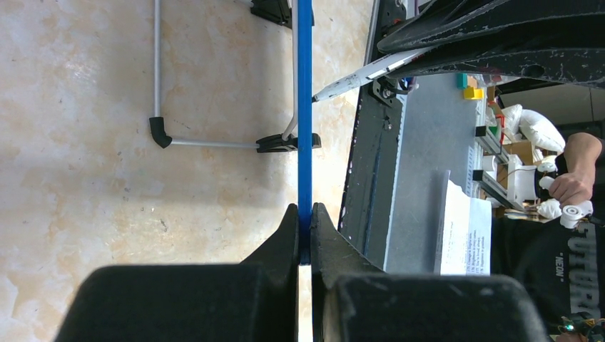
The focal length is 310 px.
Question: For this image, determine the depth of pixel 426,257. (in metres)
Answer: approximately 0.599 metres

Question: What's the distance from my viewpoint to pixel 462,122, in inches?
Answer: approximately 30.6 inches

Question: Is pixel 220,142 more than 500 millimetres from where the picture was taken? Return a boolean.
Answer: false

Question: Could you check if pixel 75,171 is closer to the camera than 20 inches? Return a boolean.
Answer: true

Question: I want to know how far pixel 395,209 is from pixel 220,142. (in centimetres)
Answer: approximately 33.8 centimetres

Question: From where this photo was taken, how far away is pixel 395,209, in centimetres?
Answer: approximately 52.1 centimetres

